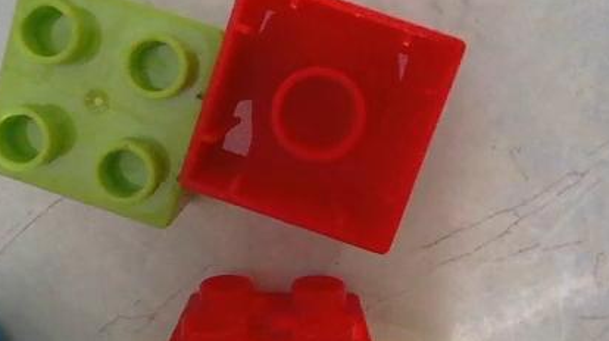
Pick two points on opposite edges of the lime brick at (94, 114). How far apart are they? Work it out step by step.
Actual size ≈ 3.1 cm
Endpoints: (69, 197), (129, 1)
Apparent size = √((129 - 69)² + (197 - 1)²) = 205 px
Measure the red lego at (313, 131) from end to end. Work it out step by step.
Actual size ≈ 3.1 cm
Endpoints: (284, 221), (356, 5)
Apparent size = √((356 - 284)² + (221 - 5)²) = 228 px
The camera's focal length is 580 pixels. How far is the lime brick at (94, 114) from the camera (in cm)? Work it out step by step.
Distance from the camera = focal length · actual size / apparent size = 580 · 3.1 / 205 = 8.8 cm
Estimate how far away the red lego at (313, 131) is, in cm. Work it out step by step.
Distance from the camera = focal length · actual size / apparent size = 580 · 3.1 / 228 = 7.9 cm
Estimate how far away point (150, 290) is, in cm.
11.0
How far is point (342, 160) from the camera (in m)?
0.082
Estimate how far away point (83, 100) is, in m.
0.085
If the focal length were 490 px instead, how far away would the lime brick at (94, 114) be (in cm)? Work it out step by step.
Distance from the camera = focal length · actual size / apparent size = 490 · 3.1 / 205 = 7.4 cm
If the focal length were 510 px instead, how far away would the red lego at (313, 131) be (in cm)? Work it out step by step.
Distance from the camera = focal length · actual size / apparent size = 510 · 3.1 / 228 = 6.9 cm
